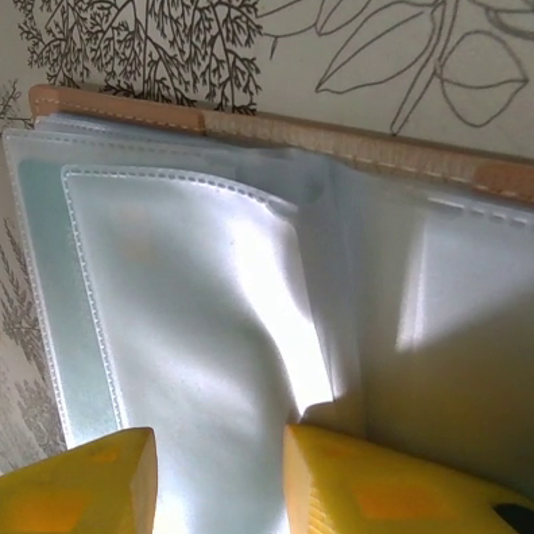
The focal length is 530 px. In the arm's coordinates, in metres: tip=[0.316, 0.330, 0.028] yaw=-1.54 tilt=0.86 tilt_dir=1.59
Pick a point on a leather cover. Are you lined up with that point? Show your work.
Leather cover: pixel (525, 182)
Spot straight below the gripper: (252, 430)
Error right in the image: about 0.034 m
Error up in the image: about 0.054 m
Image right, in the arm's axes = (cos(yaw), sin(yaw)) = (cos(-1.54), sin(-1.54)) = (0.031, -1.000)
Image up, in the arm's axes = (-sin(yaw), cos(yaw)) = (1.000, 0.031)
Move = error right * image right + error up * image up = 0.034 * (0.031, -1.000) + 0.054 * (1.000, 0.031) = (0.055, -0.032) m
New position = tip + move = (0.316, 0.330) + (0.055, -0.032) = (0.371, 0.298) m
Distance to move = sqrt(0.055^2 + (-0.032)^2) = 0.064 m
Lined up (within 0.02 m)? 0.064 >= 0.02, so no
